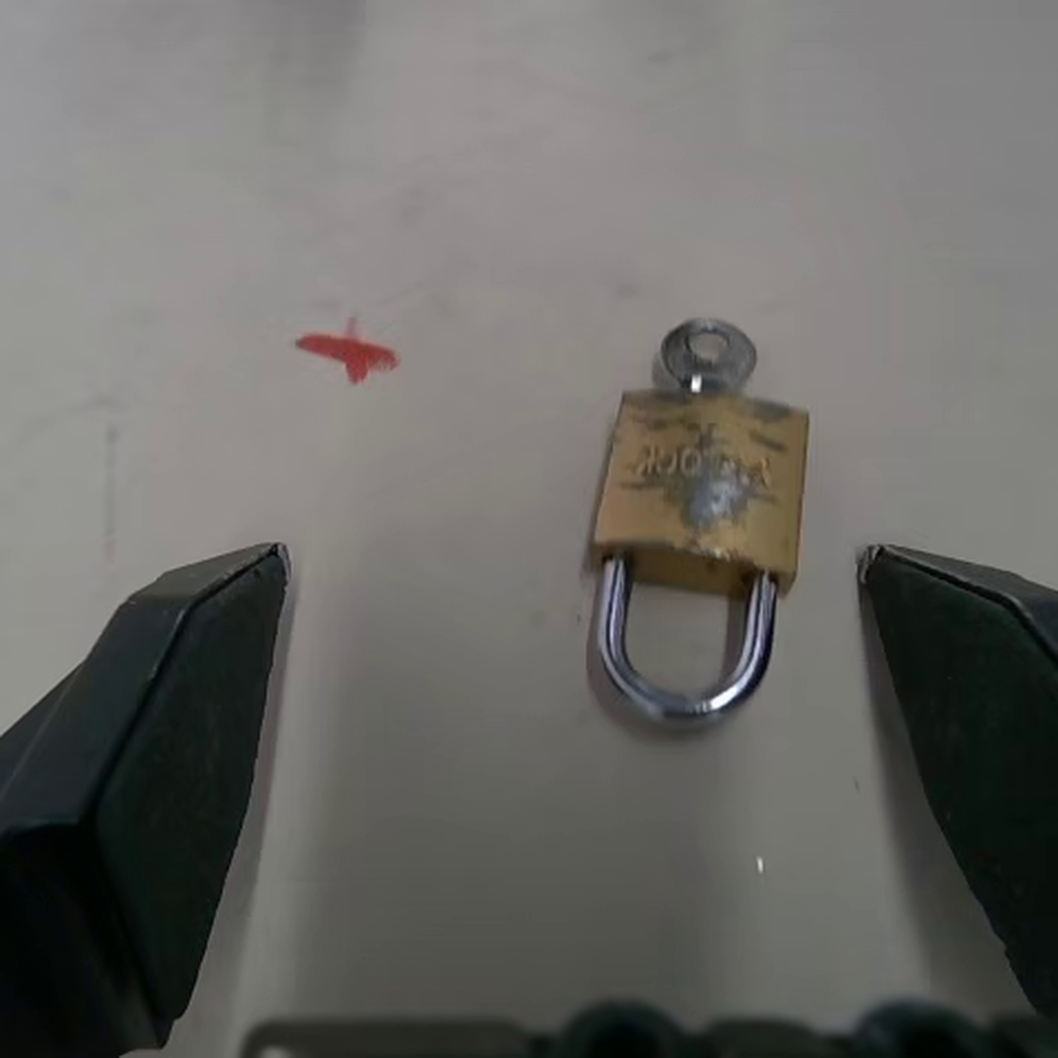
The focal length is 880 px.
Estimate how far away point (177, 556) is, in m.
0.108
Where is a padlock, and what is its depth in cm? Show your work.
Position in the image: (706, 472)
Opposite edges: (597, 514), (799, 531)
Size in the image = √((799 − 597)² + (531 − 514)²) = 203 px
True size ≈ 2.3 cm
Distance from the camera = focal length × true size / size in the image = 880 × 2.3 / 203 = 10.0 cm
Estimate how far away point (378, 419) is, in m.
0.116
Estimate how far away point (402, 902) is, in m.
0.089
